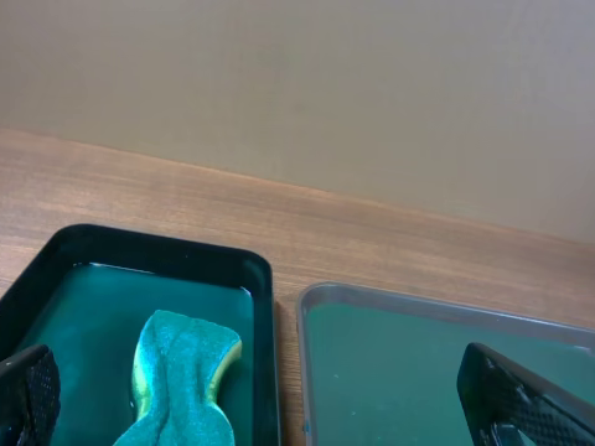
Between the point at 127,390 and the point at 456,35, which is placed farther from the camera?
the point at 456,35

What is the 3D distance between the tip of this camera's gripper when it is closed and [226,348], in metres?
0.189

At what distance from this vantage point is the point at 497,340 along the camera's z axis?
40.9 centimetres

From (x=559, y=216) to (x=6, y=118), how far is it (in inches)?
33.78

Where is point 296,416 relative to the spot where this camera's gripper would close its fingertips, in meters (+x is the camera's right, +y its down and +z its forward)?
(0.009, 0.100, 0.183)

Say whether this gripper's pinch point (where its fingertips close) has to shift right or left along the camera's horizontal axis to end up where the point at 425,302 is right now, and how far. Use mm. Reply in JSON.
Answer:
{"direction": "right", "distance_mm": 135}

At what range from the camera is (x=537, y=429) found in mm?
72

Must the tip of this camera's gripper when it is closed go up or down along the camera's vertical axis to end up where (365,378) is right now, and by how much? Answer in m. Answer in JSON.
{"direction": "down", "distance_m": 0.088}

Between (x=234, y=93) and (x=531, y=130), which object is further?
(x=531, y=130)

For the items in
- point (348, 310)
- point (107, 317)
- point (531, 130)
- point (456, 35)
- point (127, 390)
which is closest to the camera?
point (127, 390)

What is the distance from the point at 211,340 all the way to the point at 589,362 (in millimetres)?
376

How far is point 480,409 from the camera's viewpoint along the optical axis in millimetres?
90

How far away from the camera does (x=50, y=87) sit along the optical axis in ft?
1.716

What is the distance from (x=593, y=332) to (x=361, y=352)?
0.270 metres

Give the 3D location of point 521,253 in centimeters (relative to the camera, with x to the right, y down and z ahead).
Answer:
(32.0, 4.4, 60.8)

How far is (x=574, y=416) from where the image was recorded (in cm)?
6.6

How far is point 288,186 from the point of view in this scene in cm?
61.0

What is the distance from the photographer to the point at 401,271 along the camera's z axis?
1.571 ft

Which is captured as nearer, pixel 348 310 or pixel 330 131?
pixel 348 310

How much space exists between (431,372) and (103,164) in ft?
1.523

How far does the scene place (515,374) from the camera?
0.079m

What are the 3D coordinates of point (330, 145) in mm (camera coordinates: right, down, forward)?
(46, -113, 593)

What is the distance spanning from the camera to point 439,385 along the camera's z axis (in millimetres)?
336

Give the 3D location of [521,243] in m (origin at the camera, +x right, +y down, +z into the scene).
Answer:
(0.337, 0.031, 0.639)

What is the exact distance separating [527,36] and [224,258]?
1.570ft

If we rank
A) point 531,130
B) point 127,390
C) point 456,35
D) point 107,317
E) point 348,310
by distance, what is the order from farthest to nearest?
point 531,130, point 456,35, point 348,310, point 107,317, point 127,390

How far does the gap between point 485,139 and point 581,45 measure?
0.502 ft
